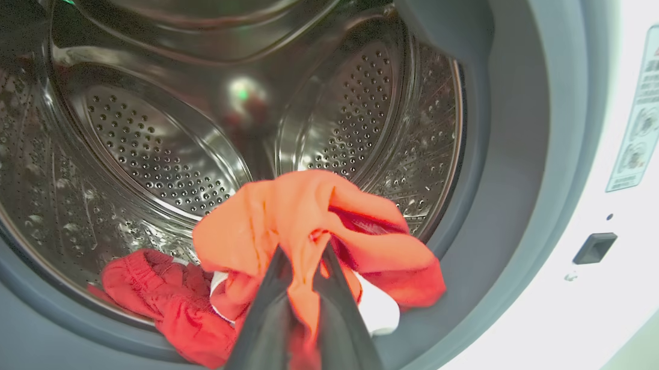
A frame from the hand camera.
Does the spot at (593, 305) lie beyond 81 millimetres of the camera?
yes
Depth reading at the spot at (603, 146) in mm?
132 millimetres
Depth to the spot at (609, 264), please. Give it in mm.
165 millimetres
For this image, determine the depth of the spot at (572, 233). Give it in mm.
154 millimetres
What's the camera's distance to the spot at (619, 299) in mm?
179 millimetres
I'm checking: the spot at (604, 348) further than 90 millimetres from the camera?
yes
